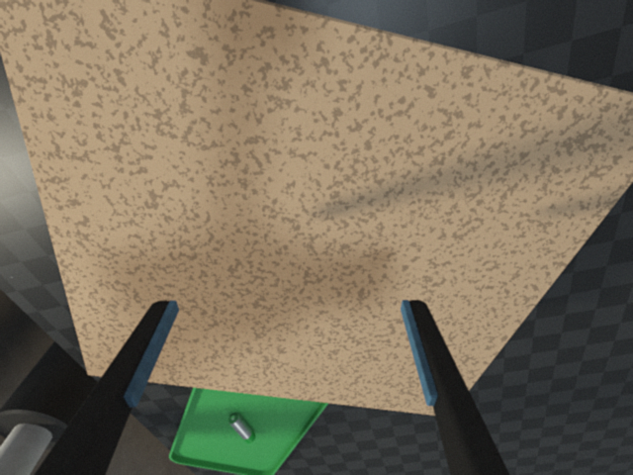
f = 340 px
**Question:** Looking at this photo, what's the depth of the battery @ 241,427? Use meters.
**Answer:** 0.41 metres.

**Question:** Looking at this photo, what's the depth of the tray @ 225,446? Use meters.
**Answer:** 0.46 metres.

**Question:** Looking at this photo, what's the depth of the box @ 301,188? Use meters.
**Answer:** 0.14 metres.

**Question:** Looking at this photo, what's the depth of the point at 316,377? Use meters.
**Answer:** 0.22 metres.

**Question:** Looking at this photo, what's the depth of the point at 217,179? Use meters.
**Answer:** 0.14 metres.

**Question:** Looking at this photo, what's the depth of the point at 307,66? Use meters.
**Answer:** 0.12 metres.

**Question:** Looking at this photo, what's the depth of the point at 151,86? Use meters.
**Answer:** 0.12 metres.

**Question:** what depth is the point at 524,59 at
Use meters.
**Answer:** 0.20 metres.

